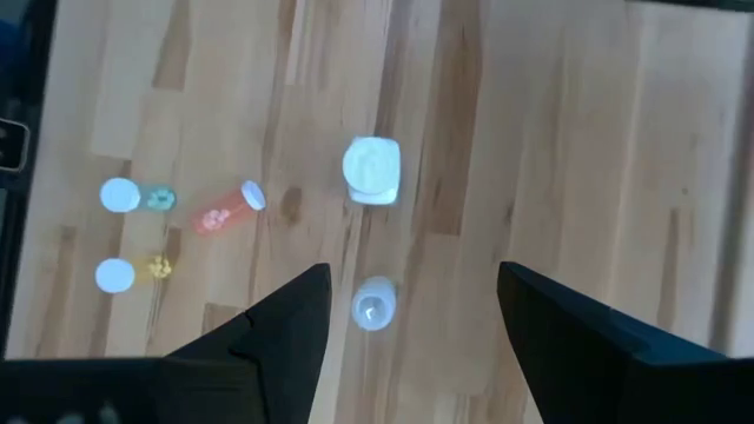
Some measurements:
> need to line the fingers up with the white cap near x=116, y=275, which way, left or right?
Relative to the end effector, the white cap near x=116, y=275 falls on the left.
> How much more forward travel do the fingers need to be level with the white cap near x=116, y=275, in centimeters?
Projected onto the approach axis, the distance from the fingertips to the white cap near x=116, y=275 comes to 17.4 centimeters.
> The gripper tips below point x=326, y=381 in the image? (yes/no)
No.
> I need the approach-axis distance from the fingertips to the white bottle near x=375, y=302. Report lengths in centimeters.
Depth-wise, along the approach, the white bottle near x=375, y=302 lies in front of the fingers by 14.4 centimeters.
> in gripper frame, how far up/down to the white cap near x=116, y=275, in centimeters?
In the gripper's own frame, the vertical correction needed to align with the white cap near x=116, y=275 is 9.9 centimeters down.
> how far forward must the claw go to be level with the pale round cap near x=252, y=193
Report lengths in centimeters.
The approach depth from the fingertips to the pale round cap near x=252, y=193 is about 21.3 centimeters.
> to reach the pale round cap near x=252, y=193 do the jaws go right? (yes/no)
no
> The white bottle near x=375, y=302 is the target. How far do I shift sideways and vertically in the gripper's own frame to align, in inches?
In the end effector's frame, pointing the fingers straight at the white bottle near x=375, y=302 calls for a shift of 0.7 inches left and 4.1 inches down.
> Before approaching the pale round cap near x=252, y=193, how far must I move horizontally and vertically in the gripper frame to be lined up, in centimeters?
Aligning the claw with the pale round cap near x=252, y=193 in the tool frame takes 12.3 centimeters left and 4.2 centimeters down.
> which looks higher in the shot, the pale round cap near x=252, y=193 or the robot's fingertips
In the shot, the pale round cap near x=252, y=193 appears higher than the robot's fingertips.
